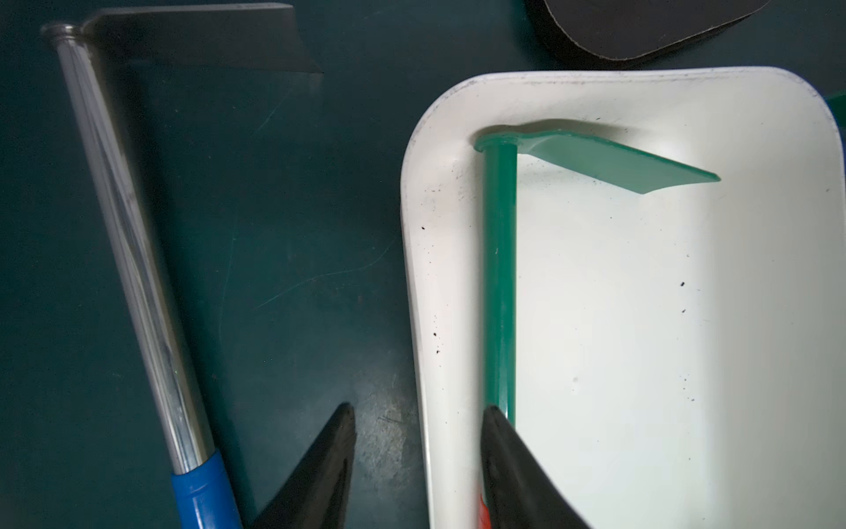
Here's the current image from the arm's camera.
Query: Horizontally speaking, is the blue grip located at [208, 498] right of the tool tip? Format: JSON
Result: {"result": false}
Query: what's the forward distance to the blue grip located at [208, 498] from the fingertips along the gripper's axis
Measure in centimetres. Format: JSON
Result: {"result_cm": 3.3}
